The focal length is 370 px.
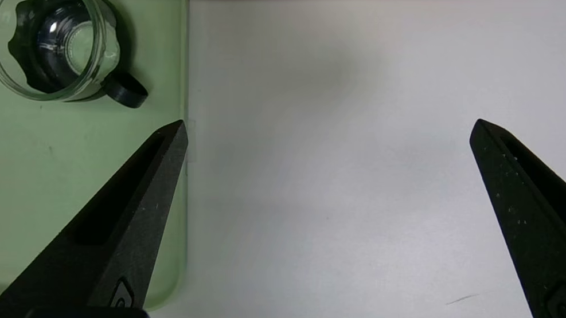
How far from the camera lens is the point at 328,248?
26.7 centimetres

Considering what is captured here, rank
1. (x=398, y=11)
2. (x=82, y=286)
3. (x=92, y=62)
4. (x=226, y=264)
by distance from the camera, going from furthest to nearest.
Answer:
1. (x=226, y=264)
2. (x=398, y=11)
3. (x=92, y=62)
4. (x=82, y=286)

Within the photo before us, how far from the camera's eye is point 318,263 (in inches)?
10.57

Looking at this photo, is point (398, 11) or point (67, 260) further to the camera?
point (398, 11)

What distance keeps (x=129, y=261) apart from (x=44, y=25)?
24.1 centimetres

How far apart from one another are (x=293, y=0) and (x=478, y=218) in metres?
0.201

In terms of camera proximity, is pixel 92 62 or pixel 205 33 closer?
pixel 92 62

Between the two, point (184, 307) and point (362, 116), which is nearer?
point (362, 116)

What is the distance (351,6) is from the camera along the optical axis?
25.8 cm

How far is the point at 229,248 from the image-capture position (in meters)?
0.275

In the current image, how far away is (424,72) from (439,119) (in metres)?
0.034

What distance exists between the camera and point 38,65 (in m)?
0.252

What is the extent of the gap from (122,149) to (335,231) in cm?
16.8

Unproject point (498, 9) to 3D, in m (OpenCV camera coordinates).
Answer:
(0.149, -0.103, 0.248)

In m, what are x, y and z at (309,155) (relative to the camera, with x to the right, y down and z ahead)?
(0.019, -0.002, 0.266)

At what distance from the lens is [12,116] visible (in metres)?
0.287

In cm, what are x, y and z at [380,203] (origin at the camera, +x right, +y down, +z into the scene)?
(6.9, 3.1, 26.2)

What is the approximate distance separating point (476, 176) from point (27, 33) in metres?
0.317

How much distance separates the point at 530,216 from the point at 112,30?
234 millimetres

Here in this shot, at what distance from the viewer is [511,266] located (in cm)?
25.4

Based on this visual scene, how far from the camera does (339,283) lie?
0.877 feet

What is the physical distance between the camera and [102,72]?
23.2 cm

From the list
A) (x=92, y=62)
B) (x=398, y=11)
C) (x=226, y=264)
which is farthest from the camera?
(x=226, y=264)
